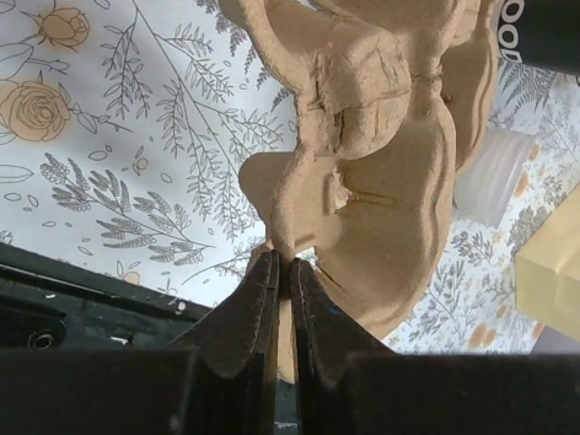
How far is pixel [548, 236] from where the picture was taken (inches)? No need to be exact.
24 inches
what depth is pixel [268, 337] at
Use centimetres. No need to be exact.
9 centimetres
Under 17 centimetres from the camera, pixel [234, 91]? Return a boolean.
False
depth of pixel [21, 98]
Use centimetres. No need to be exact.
21 centimetres
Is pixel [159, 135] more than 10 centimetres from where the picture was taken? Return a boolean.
True
